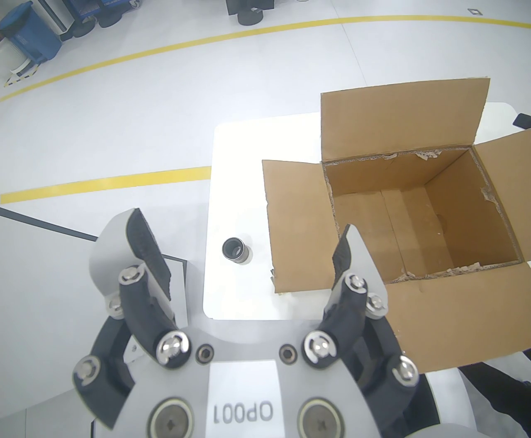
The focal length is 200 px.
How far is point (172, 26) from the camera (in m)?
2.01
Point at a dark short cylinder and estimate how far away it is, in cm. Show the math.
Pixel: (235, 250)
Edge pixels: (227, 258), (243, 242)
Span in the image = sqrt((243 - 227)^2 + (258 - 242)^2) = 23 px
Actual span ≈ 4.9 cm
Distance from the camera = focal length * actual span / span in the image = 200 * 4.9 / 23 = 42.6 cm
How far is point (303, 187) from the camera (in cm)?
35.2
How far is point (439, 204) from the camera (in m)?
0.46
